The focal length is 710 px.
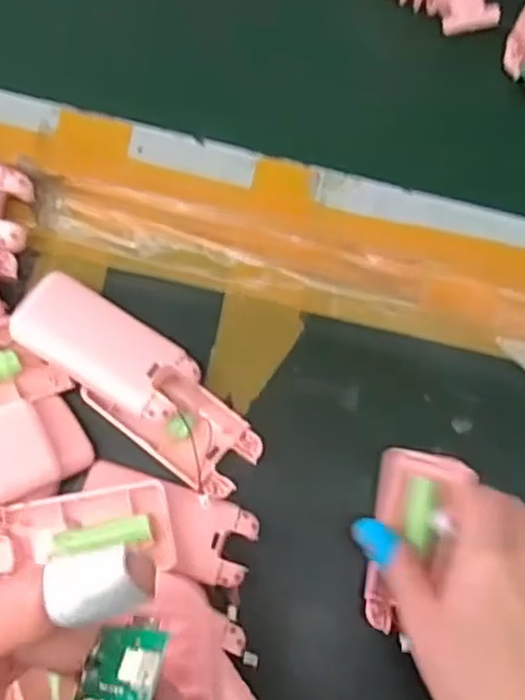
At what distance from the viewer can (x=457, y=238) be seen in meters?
0.398

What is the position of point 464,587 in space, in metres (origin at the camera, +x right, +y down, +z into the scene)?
(0.092, 0.108, 0.311)

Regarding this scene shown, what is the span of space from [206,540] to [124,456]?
2.57 inches

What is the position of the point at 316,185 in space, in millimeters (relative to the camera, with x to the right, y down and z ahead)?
(29, -89, 405)

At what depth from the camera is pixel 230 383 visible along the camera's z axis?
394 millimetres

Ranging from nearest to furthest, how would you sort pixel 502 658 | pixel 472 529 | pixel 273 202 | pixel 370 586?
pixel 502 658, pixel 472 529, pixel 370 586, pixel 273 202

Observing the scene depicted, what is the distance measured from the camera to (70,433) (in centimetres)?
36.6

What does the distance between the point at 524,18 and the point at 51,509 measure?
37.7 centimetres

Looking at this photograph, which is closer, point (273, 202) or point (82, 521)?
point (82, 521)

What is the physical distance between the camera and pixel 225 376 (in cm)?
39.5

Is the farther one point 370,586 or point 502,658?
point 370,586

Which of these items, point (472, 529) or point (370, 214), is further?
point (370, 214)

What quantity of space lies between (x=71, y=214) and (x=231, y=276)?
0.095 meters

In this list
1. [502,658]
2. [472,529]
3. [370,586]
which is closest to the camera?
[502,658]

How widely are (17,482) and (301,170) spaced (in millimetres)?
226

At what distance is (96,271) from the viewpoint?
0.406 m

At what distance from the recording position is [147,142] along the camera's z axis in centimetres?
40.6

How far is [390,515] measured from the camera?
375 millimetres

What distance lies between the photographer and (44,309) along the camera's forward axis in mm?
363

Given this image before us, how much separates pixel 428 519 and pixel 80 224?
251mm

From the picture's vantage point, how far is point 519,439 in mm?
404

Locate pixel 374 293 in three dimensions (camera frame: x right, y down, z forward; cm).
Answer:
(6.3, -3.1, 40.8)

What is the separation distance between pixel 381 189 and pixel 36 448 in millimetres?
234
